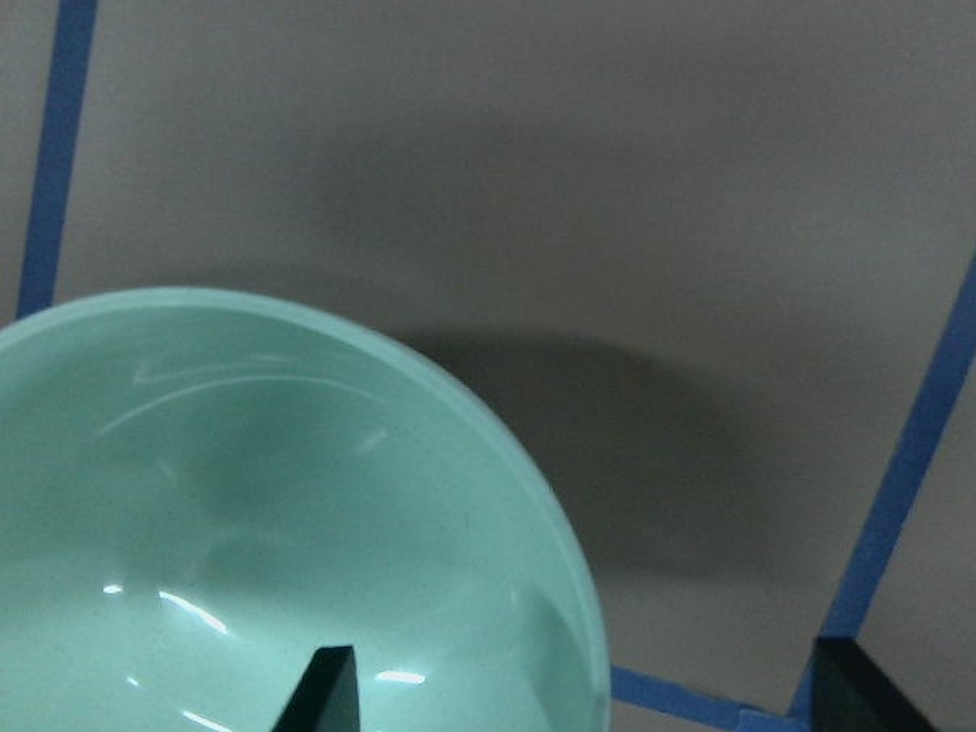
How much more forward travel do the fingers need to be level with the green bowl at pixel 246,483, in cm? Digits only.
3.6
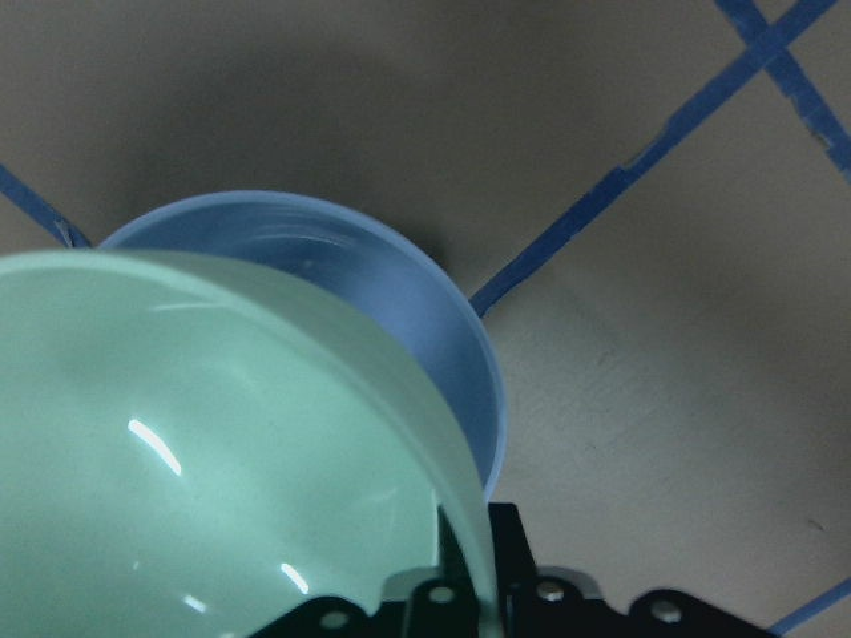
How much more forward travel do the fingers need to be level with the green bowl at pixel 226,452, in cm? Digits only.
3.4
